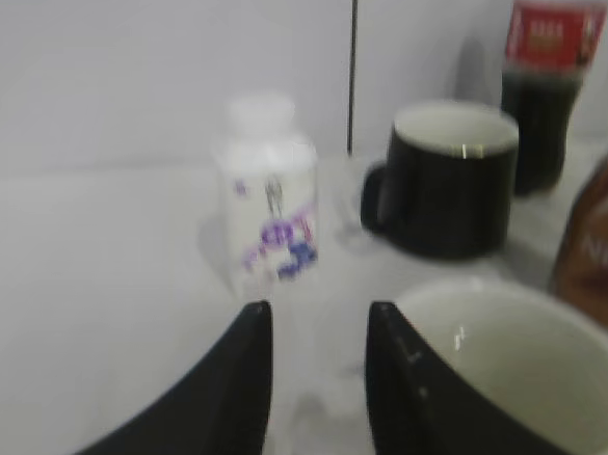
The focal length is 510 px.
Can you see a small white bottle? Reply YES or NO. Answer: YES.
